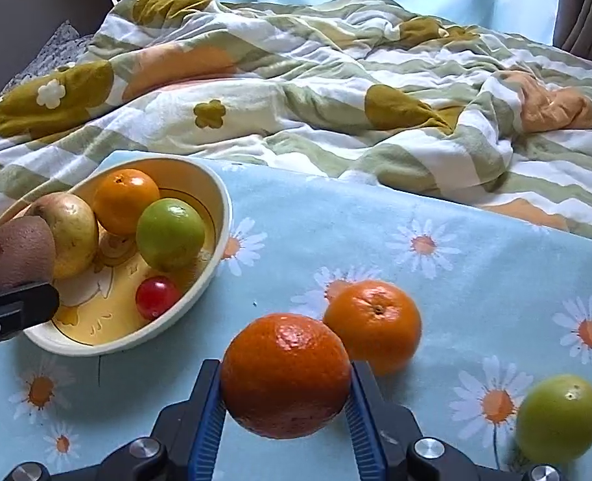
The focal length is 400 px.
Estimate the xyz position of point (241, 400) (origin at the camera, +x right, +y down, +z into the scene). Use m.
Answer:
(-0.015, 0.043, 0.101)

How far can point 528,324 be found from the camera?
240mm

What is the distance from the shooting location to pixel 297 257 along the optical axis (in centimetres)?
30.0

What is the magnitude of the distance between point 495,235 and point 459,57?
0.75 metres

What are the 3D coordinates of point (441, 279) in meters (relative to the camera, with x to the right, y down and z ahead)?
(0.104, 0.027, 0.272)

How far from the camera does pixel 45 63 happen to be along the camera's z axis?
40.59 inches

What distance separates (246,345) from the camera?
0.353 feet

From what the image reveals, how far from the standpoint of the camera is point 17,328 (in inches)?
5.32

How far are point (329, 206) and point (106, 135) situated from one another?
606mm

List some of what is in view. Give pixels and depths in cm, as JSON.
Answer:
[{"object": "daisy tablecloth", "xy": [508, 284], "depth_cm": 26.2}, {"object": "rumpled quilt", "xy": [346, 89], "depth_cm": 70.6}, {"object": "green fruit", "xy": [558, 417], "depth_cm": 15.7}, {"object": "red cherry tomato", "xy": [156, 297], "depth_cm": 25.3}]

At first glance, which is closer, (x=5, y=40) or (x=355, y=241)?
(x=355, y=241)

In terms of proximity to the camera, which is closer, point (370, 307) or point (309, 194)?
point (370, 307)

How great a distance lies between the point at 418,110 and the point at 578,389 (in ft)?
1.89

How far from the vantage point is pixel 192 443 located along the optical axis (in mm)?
77

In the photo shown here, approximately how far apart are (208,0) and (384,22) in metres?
0.47

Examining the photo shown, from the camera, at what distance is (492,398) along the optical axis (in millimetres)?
212

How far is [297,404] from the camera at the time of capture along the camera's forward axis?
3.81 inches

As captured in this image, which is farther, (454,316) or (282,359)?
(454,316)
